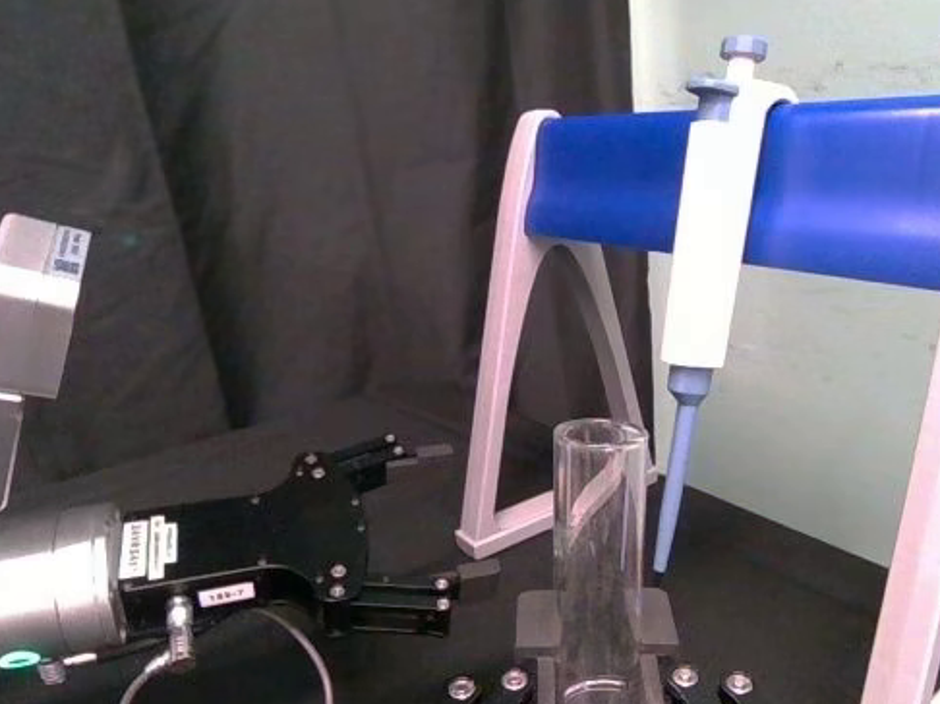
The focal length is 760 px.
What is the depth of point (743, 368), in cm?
89.7
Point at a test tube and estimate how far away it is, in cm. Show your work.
Position in the image: (598, 453)
Edge pixels: (557, 594), (638, 595)
Size in pixels = sqrt((638 - 557)^2 + (595 - 594)^2) = 81 px
True size ≈ 1.5 cm
Depth = focal length * true size / size in pixels = 760 * 1.5 / 81 = 14.1 cm
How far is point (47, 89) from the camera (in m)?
0.573
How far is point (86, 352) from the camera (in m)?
0.640
